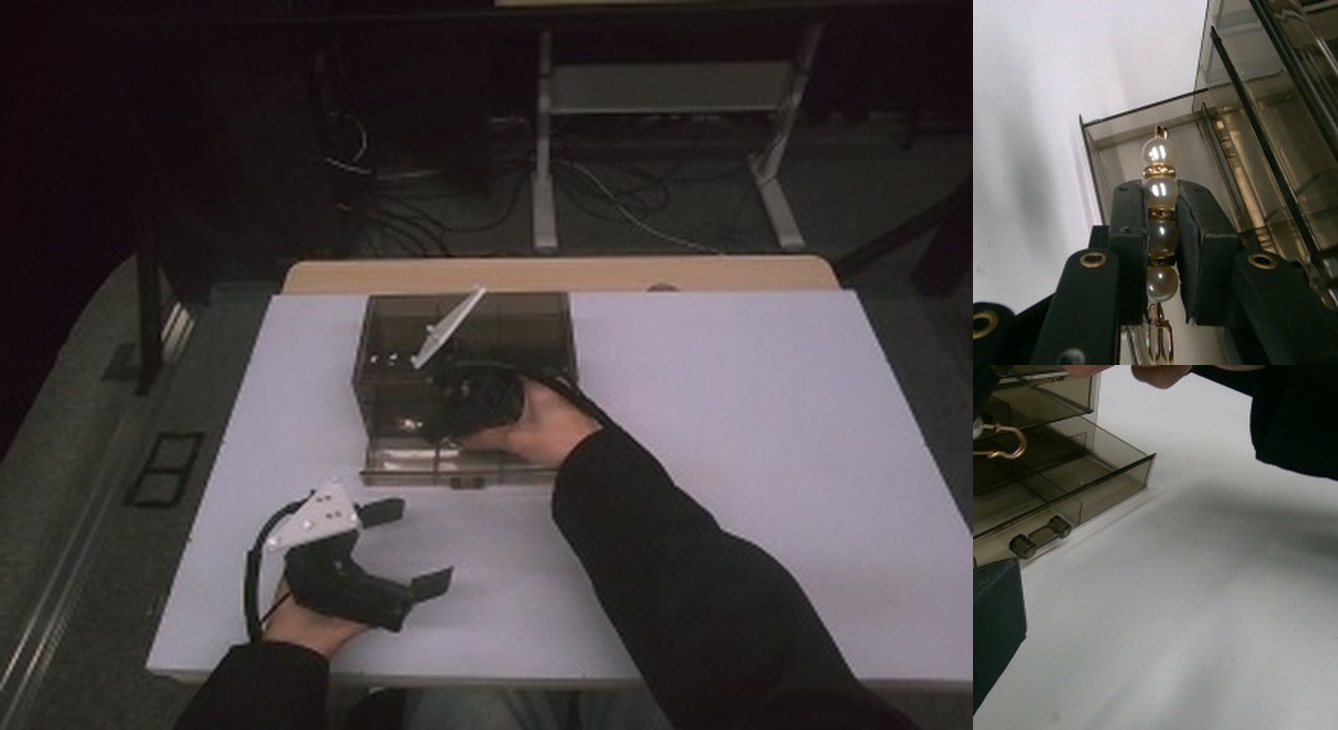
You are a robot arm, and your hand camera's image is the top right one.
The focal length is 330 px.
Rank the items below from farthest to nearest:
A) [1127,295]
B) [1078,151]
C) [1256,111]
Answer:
[1078,151] → [1256,111] → [1127,295]

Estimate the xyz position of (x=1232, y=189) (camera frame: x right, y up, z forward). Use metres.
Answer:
(0.041, -0.004, 0.185)

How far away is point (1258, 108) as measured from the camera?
5.04 inches

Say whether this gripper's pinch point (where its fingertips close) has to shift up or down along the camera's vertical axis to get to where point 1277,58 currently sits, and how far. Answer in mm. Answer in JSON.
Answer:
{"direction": "up", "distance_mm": 44}

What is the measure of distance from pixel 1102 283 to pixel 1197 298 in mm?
25

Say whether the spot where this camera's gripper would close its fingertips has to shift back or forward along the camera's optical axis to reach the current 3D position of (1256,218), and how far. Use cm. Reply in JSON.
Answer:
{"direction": "forward", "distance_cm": 6.3}

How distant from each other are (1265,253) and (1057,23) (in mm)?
230

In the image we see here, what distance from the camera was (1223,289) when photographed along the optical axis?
0.074m

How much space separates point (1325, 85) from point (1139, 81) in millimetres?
143

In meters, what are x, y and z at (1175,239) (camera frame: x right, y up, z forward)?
(0.005, -0.015, 0.087)

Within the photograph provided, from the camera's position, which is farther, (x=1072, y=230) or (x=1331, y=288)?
(x=1072, y=230)

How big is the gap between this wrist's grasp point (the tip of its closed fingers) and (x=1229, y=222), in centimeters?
4.1

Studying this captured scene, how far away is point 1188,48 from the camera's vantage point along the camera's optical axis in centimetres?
22.5

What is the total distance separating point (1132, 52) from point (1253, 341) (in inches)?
7.95

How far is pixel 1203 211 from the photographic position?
81 mm

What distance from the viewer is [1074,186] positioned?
0.191 meters

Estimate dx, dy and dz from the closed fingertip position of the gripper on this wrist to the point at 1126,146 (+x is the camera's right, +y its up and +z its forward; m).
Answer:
(-0.016, 0.028, 0.084)

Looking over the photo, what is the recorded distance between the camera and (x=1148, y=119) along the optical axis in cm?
18.9

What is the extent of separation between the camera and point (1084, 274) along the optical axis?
63mm

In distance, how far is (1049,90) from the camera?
0.708 feet

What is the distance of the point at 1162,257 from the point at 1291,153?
58 mm

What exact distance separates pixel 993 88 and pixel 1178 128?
0.425ft

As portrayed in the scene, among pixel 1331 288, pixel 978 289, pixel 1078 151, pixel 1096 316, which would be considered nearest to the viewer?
pixel 1096 316

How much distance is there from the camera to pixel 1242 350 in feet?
0.220

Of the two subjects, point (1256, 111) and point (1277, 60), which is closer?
point (1277, 60)

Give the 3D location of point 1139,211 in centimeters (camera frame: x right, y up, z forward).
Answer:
(-0.4, -0.7, 8.1)

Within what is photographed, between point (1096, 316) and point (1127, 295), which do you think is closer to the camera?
point (1096, 316)
